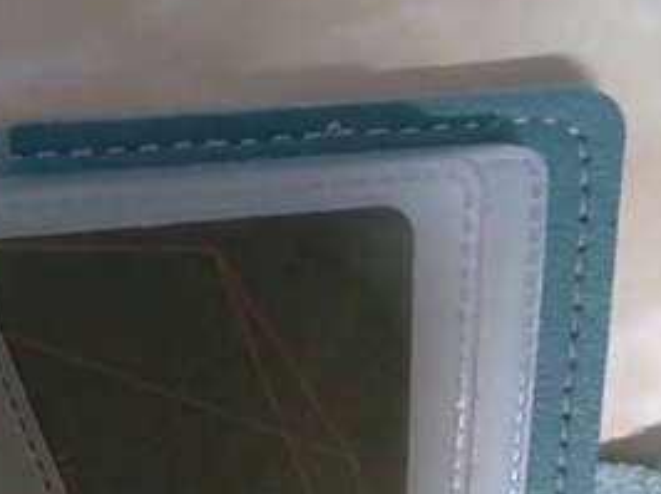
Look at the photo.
What's the distance to the card holder at pixel (585, 366) from the camera position? Roughly is fine. Tell me briefly.
Depth: 11 cm.
Depth of the surface at (53, 467) from the viewer? Roughly is fine. Tell me briefly.
Close to 9 cm.
Camera distance of the surface at (41, 192)? Roughly is fine. Tell me briefly.
About 9 cm.
Between the surface at (249, 229) and the card holder at pixel (585, 366), how far is it? Roughly is fine. Tell me briefly.
4 cm or so.
How far does the surface at (495, 261) lie from the point of view of this shot? Roughly is fine. Tell me briefly.
I'd say 10 cm.
Now find how far the surface at (495, 261) is from the surface at (533, 43). Roughly is fine. Tell me briefly.
2 cm
How far into the scene is the surface at (533, 333), counting from the camera? Roughly is fine. Tell me briefly.
Depth: 10 cm.
